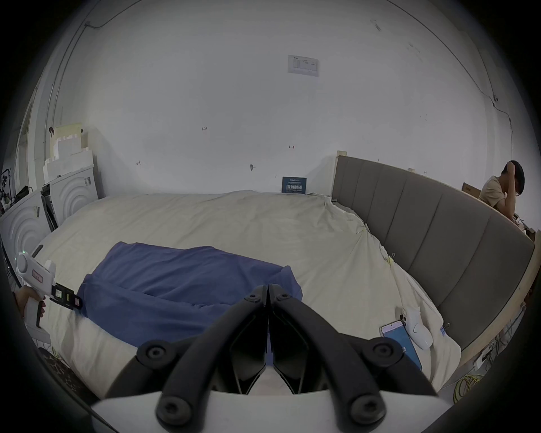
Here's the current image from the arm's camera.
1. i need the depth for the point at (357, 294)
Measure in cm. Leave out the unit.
33.2
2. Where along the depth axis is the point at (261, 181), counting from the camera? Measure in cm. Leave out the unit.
112.4
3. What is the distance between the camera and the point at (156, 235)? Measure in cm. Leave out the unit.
53.0
